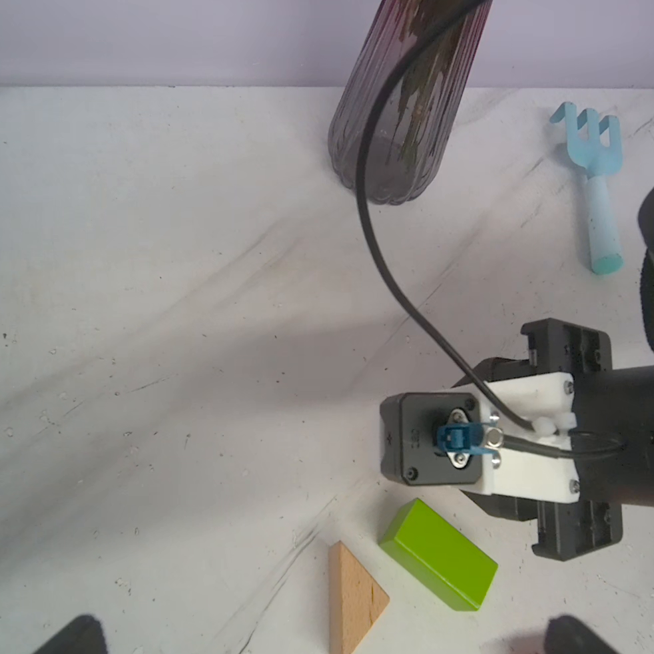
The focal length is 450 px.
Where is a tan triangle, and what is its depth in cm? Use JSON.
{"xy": [356, 597], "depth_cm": 24.3}
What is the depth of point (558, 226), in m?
0.451
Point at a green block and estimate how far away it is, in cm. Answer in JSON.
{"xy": [423, 541], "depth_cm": 26.3}
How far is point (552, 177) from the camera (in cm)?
48.1
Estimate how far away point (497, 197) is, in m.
0.447
